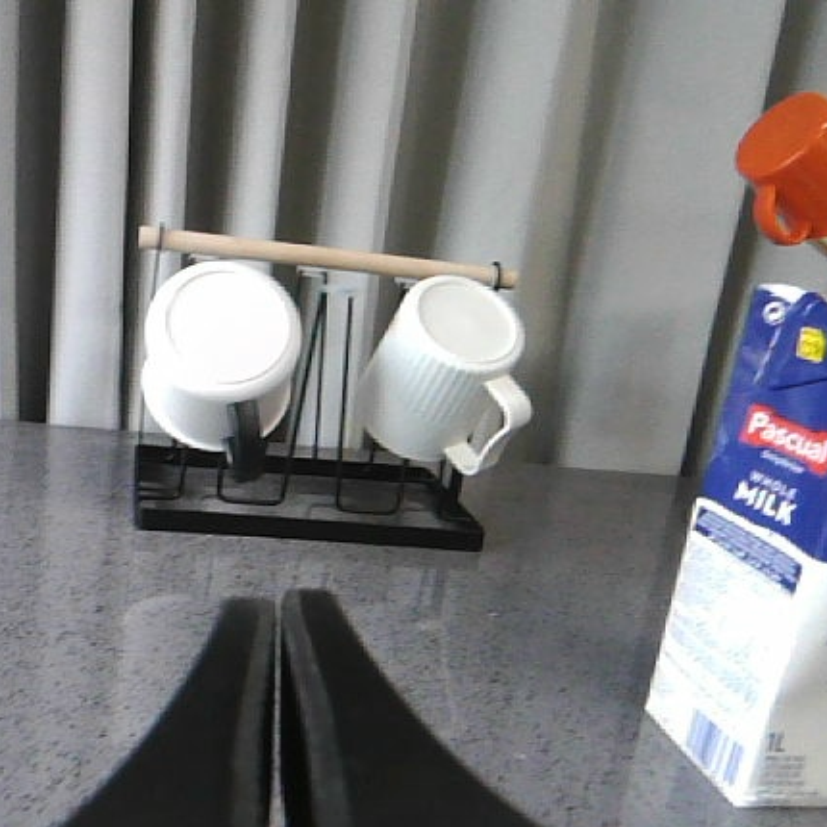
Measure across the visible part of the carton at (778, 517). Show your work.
Real size: about 20.4 cm
Endpoints: (778, 287), (778, 804)
Apparent size = 804 - 287 = 517 px
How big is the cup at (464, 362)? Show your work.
Real size: about 11.4 cm
Endpoints: (412, 458), (500, 296)
Apparent size = sqrt((500 - 412)^2 + (458 - 296)^2) = 184 px
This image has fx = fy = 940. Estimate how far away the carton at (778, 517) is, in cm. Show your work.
Distance = focal length * real size / apparent size = 940 * 20.4 / 517 = 37.1 cm
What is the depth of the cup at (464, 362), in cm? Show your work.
Distance = focal length * real size / apparent size = 940 * 11.4 / 184 = 58.2 cm
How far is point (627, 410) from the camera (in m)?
0.82
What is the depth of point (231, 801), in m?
0.07
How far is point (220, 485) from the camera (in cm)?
62.1
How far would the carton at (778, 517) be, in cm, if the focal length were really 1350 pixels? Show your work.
Distance = focal length * real size / apparent size = 1350 * 20.4 / 517 = 53.3 cm
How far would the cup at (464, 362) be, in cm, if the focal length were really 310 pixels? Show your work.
Distance = focal length * real size / apparent size = 310 * 11.4 / 184 = 19.2 cm
